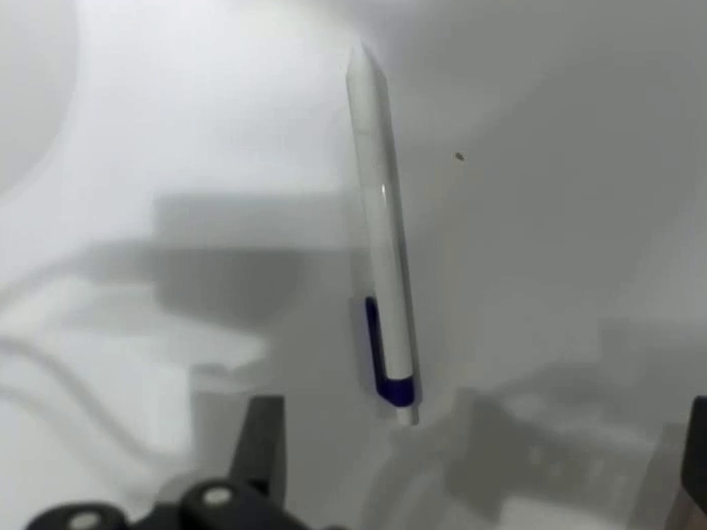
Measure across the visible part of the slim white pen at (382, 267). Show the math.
Real size: about 14.3 cm
Edge pixels: (360, 45), (398, 421)
Size in the image = sqrt((398 - 360)^2 + (421 - 45)^2) = 378 px
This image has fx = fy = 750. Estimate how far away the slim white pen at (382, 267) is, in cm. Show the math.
Depth = focal length * real size / size in the image = 750 * 14.3 / 378 = 28.4 cm
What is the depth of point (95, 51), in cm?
25.1
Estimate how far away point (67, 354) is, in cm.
28.6
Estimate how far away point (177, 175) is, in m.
0.267
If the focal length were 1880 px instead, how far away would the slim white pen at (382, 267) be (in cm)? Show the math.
Depth = focal length * real size / size in the image = 1880 * 14.3 / 378 = 71.1 cm
